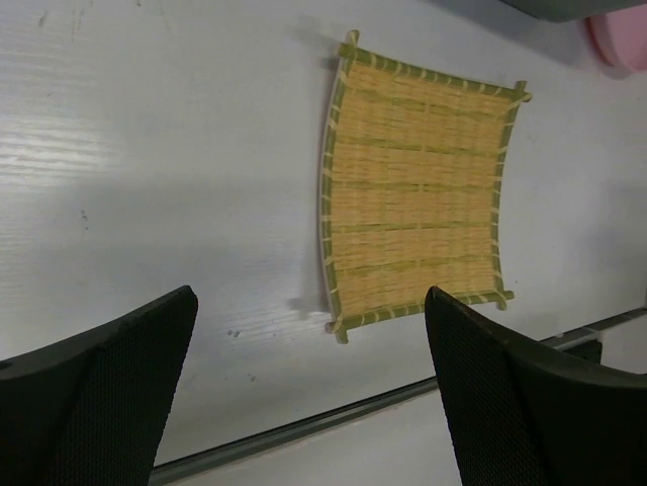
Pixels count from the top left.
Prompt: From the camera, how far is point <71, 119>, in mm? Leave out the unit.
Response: 210

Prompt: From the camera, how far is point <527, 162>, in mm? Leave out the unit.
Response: 433

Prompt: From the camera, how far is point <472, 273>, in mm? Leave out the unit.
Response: 393

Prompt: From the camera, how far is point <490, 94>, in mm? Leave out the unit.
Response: 368

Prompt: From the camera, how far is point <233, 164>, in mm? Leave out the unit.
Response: 260

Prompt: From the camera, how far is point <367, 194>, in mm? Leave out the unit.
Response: 318

